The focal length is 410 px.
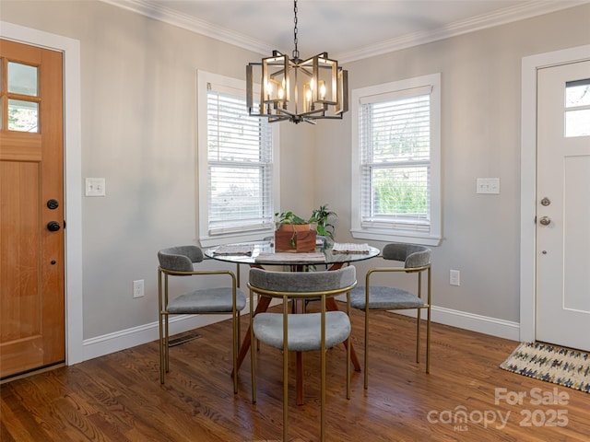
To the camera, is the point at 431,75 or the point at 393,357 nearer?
the point at 393,357

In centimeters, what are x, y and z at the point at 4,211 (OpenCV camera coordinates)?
(-171, -6, 241)

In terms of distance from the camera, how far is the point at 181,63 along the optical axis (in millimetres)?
3246

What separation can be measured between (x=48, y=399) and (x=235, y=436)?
1137 millimetres

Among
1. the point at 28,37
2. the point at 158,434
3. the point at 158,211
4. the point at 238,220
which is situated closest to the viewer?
the point at 158,434

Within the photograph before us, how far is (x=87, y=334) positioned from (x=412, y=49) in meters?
3.46

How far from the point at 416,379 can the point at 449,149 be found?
193 cm

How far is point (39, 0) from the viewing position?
2.48m

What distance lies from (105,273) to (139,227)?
403mm

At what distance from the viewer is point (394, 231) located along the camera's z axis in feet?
12.6

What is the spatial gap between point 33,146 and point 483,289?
3.37 m

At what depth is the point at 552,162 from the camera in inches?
116

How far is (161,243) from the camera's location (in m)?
3.19

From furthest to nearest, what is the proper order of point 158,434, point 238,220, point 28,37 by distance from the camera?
1. point 238,220
2. point 28,37
3. point 158,434

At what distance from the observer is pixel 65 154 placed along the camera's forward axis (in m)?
2.62

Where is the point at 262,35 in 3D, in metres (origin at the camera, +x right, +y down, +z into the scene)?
(-0.29, -1.64, 3.61)

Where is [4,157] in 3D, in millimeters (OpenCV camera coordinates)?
(-1693, -368, 2383)

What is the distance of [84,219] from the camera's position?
8.96 feet

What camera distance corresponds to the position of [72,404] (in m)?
2.20

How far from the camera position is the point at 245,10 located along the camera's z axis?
310 centimetres

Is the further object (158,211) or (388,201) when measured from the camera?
(388,201)

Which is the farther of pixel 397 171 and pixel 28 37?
pixel 397 171

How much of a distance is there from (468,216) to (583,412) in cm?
162
